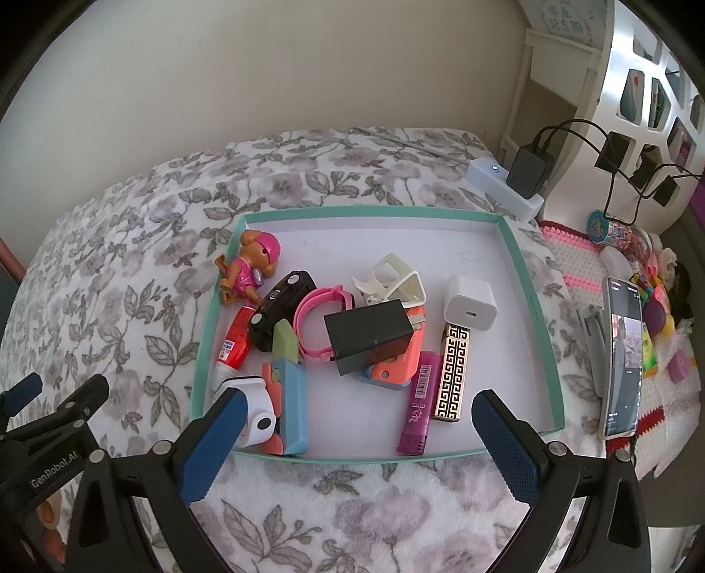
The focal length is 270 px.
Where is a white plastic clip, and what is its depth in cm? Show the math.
Position in the image: (405, 287)
Opposite edges: (364, 301), (417, 273)
Size in pixels = sqrt((417 - 364)^2 + (301 - 273)^2) = 60 px
Actual size ≈ 4.7 cm
Depth = focal length * actual size / size in pixels = 270 * 4.7 / 60 = 21.1 cm
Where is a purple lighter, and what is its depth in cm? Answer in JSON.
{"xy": [424, 382], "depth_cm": 19.5}
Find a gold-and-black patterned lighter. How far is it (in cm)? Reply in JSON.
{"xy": [456, 337], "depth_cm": 20.8}
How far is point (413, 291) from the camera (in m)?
0.210
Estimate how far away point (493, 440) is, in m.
0.082
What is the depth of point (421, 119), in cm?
44.2
